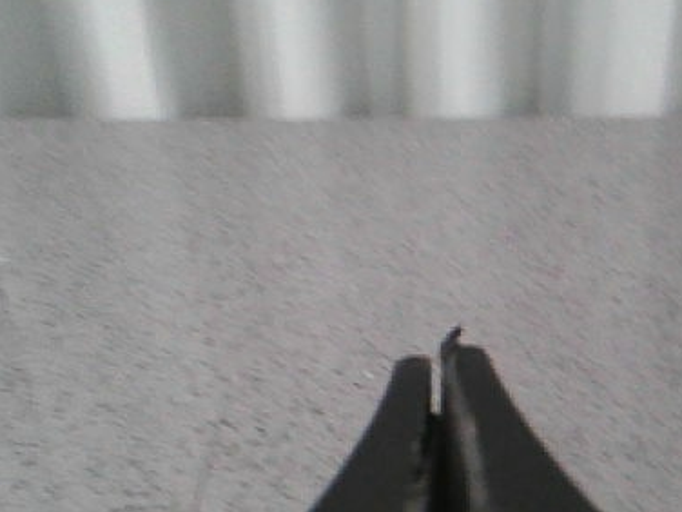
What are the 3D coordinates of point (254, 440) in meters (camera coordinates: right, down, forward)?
(-0.036, 0.078, 0.400)

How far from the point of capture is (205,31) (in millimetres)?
684

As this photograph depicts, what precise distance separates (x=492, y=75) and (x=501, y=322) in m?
0.269

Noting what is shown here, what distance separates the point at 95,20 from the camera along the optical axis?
0.679 m

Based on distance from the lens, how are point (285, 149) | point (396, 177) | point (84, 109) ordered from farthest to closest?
point (84, 109), point (285, 149), point (396, 177)

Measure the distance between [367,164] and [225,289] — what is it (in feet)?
0.550

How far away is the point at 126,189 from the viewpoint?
0.607m

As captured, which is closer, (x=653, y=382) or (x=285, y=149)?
(x=653, y=382)

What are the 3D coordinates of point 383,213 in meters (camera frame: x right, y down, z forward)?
(0.027, -0.027, 0.561)

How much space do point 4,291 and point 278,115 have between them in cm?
27.3

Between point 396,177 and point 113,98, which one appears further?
point 113,98

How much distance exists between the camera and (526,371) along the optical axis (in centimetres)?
42.6

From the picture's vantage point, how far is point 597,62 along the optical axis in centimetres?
66.6

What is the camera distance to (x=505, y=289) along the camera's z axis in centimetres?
48.3

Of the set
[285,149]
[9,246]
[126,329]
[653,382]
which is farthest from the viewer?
[285,149]

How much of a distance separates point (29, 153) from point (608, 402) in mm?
450

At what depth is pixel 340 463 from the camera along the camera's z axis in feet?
1.264

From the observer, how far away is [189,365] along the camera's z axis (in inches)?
17.55

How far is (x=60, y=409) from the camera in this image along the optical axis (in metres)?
0.426

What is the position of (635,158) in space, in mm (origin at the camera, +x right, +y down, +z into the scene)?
(206, -67, 606)

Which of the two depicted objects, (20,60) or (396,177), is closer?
(396,177)

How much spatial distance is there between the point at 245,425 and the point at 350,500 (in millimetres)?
333

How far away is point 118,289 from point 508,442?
1.440 feet
